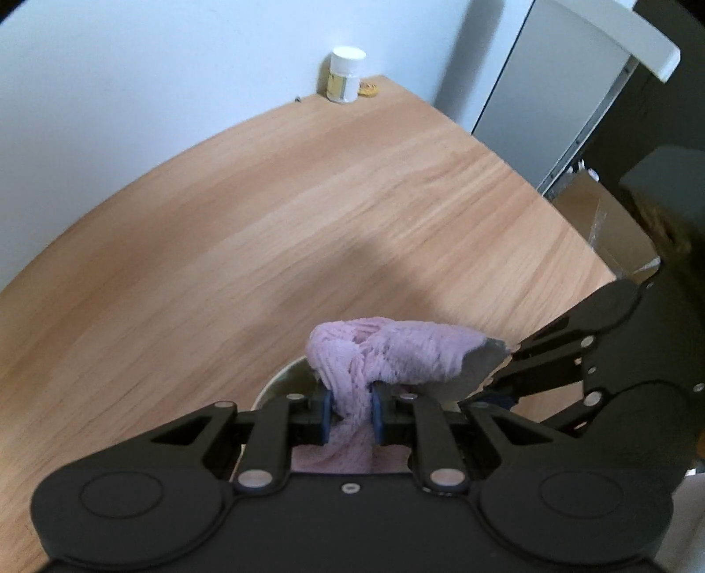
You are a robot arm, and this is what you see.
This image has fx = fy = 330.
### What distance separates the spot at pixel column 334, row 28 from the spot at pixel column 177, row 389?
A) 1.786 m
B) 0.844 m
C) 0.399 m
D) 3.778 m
C

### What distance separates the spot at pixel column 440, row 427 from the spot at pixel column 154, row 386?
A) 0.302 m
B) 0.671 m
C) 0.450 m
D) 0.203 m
D

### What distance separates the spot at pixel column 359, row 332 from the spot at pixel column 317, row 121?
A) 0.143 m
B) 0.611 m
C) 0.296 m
C

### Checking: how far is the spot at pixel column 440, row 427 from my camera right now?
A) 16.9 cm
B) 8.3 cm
B

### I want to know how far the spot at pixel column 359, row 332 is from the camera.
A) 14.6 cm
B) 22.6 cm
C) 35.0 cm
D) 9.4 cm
A

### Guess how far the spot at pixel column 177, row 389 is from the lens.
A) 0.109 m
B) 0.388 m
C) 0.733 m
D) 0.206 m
D

